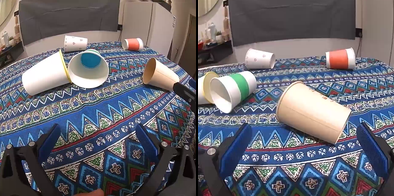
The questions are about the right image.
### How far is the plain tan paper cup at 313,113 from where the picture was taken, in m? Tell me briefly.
Depth: 0.151 m.

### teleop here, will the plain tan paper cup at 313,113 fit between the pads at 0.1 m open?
yes

